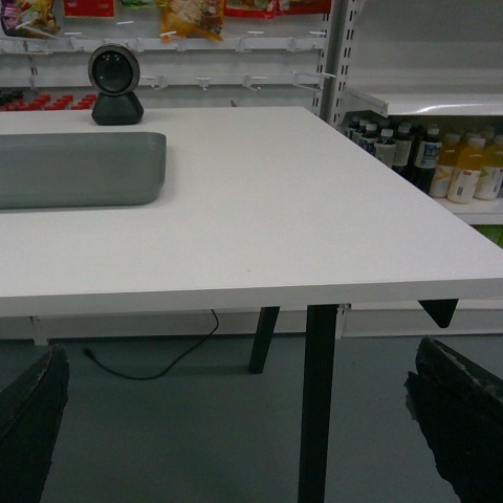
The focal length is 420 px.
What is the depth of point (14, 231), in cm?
41.9
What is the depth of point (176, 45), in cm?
128.7
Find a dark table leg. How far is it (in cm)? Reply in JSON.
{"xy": [322, 316], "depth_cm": 57.4}
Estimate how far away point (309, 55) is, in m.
1.338
